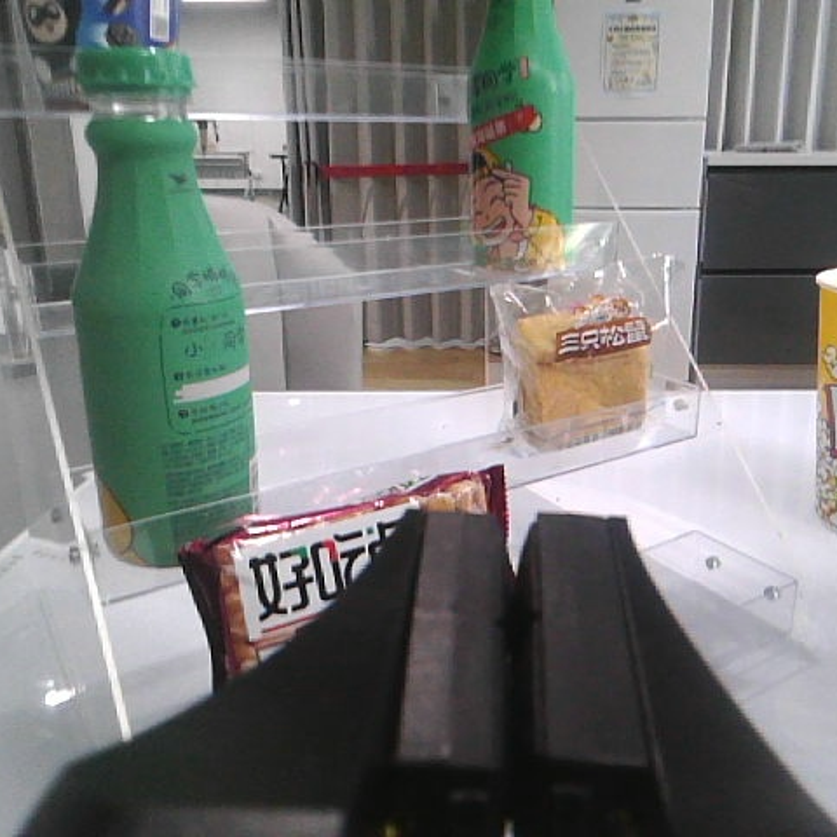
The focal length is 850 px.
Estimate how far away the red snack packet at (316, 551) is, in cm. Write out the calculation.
Real size ≈ 12.5 cm
Edge pixels: (201, 616), (462, 471)
Size in pixels = sqrt((462 - 201)^2 + (616 - 471)^2) = 299 px
Distance = focal length * real size / size in pixels = 850 * 12.5 / 299 = 35.5 cm
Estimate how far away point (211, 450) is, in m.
0.35
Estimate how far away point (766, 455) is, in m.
0.76
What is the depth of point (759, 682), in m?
0.45
